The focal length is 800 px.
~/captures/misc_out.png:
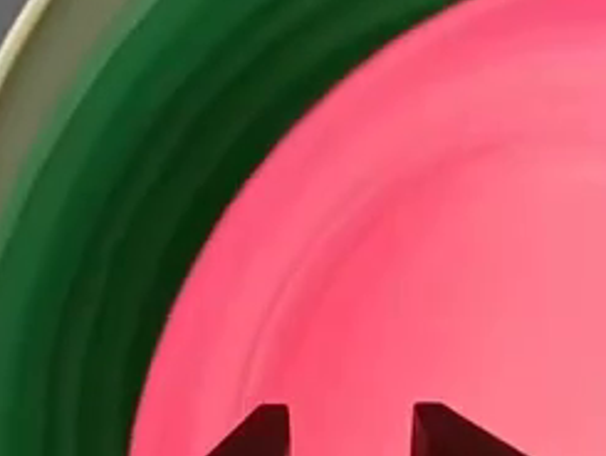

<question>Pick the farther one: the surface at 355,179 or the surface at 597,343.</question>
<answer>the surface at 597,343</answer>
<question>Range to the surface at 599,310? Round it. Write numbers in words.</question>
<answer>eighteen centimetres</answer>
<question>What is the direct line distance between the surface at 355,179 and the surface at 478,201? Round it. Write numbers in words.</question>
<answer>three centimetres</answer>
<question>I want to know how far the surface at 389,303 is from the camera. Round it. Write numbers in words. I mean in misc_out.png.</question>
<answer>sixteen centimetres</answer>
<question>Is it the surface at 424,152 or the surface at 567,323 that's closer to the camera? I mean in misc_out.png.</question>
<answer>the surface at 424,152</answer>
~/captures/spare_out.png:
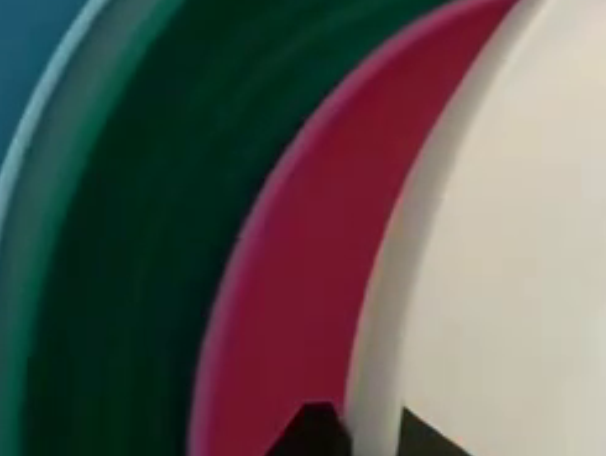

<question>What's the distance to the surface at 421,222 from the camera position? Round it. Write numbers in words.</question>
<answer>ten centimetres</answer>
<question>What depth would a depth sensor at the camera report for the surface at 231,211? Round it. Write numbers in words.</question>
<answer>fifteen centimetres</answer>
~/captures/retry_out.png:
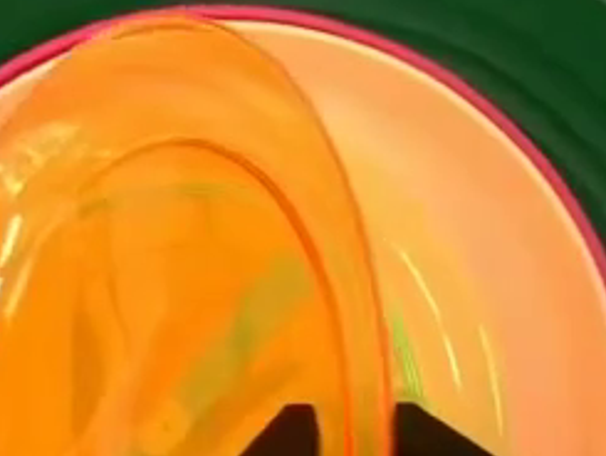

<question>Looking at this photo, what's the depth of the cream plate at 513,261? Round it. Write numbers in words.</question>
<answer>nineteen centimetres</answer>
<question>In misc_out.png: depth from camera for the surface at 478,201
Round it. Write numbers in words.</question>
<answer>sixteen centimetres</answer>
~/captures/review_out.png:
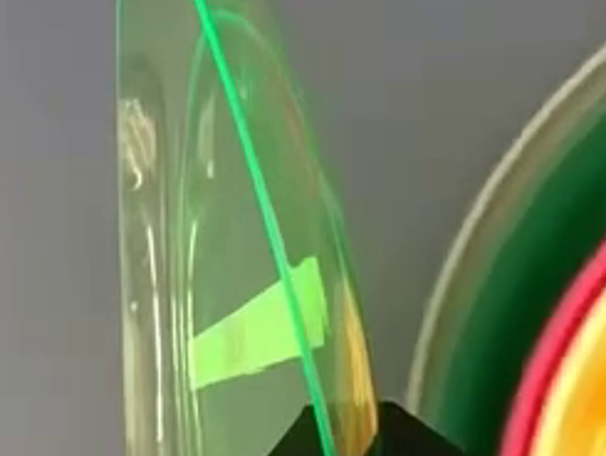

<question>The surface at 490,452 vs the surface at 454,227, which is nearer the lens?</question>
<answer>the surface at 490,452</answer>
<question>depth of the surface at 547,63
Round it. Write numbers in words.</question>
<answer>twenty-two centimetres</answer>
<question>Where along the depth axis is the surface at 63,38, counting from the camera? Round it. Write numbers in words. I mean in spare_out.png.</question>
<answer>sixteen centimetres</answer>
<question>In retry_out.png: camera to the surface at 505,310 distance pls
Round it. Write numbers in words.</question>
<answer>nineteen centimetres</answer>
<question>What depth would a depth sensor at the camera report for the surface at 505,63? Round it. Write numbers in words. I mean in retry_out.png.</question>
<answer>twenty-one centimetres</answer>
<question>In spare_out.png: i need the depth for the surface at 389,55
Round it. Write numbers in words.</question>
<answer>seventeen centimetres</answer>
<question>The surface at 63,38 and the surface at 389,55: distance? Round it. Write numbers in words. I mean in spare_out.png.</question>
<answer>seven centimetres</answer>
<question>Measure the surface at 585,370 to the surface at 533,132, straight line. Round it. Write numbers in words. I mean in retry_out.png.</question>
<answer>six centimetres</answer>
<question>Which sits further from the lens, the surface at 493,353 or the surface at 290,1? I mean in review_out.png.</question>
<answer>the surface at 290,1</answer>
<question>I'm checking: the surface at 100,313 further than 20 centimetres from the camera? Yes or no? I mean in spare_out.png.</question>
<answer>no</answer>
